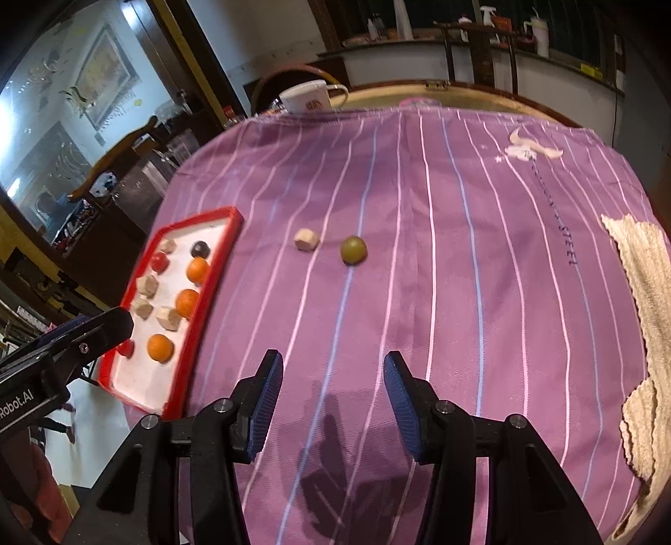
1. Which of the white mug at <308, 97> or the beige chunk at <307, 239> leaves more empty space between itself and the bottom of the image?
The white mug.
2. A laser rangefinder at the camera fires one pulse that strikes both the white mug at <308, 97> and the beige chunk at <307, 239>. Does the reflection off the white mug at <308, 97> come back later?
Yes.
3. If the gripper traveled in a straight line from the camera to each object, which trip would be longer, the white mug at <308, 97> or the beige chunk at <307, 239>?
The white mug.
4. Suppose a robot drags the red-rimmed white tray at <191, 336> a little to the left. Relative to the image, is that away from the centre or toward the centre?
Away from the centre.
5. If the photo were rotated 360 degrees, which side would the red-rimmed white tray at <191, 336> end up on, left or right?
Left.
